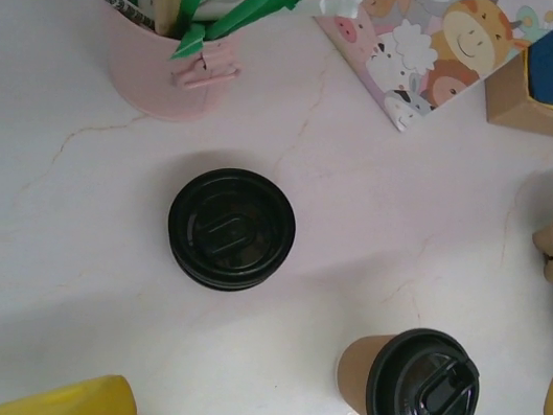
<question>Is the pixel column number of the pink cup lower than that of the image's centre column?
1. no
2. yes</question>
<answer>2</answer>
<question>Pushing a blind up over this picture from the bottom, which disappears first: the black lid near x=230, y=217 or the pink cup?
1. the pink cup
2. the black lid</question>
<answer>2</answer>
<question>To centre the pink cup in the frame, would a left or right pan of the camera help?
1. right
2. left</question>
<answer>2</answer>
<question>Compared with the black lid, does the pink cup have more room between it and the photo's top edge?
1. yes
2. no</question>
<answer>2</answer>
